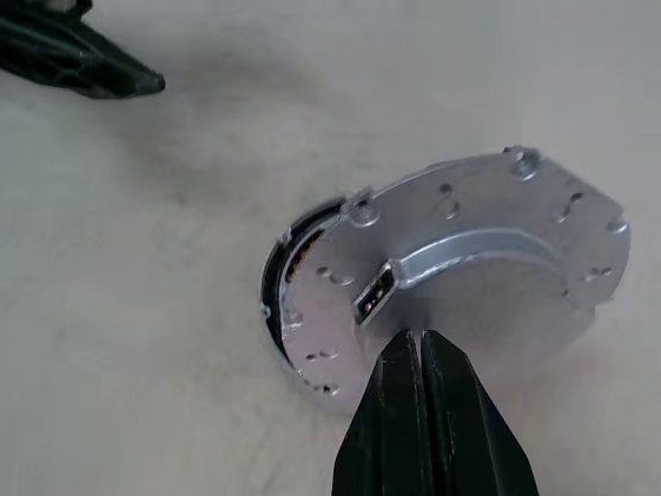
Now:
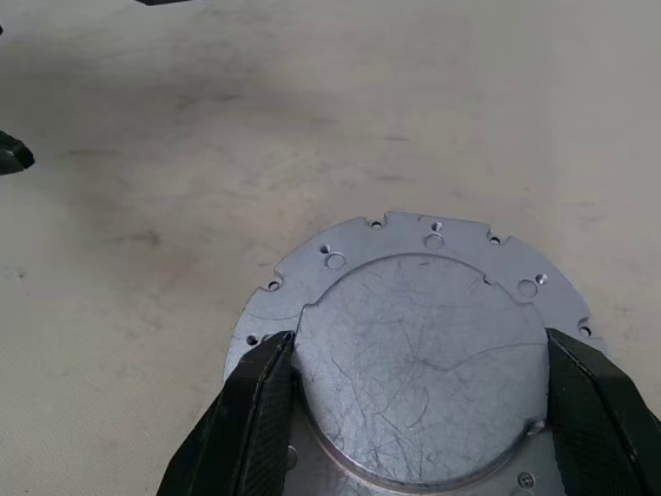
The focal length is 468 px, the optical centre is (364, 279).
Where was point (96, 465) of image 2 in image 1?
[159, 346]
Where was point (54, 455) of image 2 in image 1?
[129, 339]
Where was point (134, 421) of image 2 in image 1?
[185, 320]
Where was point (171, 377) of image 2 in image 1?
[209, 293]
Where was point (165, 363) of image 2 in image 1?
[204, 284]
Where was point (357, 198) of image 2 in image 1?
[339, 182]
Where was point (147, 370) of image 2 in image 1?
[192, 288]
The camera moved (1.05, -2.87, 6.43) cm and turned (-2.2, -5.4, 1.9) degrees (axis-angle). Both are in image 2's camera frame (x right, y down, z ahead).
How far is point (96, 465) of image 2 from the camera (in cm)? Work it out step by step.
Same point in image 1: (159, 346)
Lens distortion: small
Without the rotation = (159, 346) rotated by (2.2, 5.4, -1.9) degrees = (212, 331)
Disparity in y = 331 − 465 = -134 px
Pixels from centre = 331 − 279 = 52 px
Depth = (focal length × move down − pixels from centre × move ahead) ÷ disparity = (468 × (-2.87) − 52 × 6.43) ÷ (-134) = (-1343.16 − 334.36) ÷ (-134) = -1677.52 ÷ (-134) = 12.5 cm
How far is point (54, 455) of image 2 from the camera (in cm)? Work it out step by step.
Same point in image 1: (129, 339)
Lens distortion: small
Without the rotation = (129, 339) rotated by (2.2, 5.4, -1.9) degrees = (184, 325)
Disparity in x = 184 − 54 = 130 px
Pixels from centre = 184 − 364 = -180 px
Depth = (focal length × move right − pixels from centre × move ahead) ÷ disparity = (468 × 1.05 − (-180) × 6.43) ÷ 130 = (491.4 − (-1157.4)) ÷ 130 = 1648.8 ÷ 130 = 12.7 cm
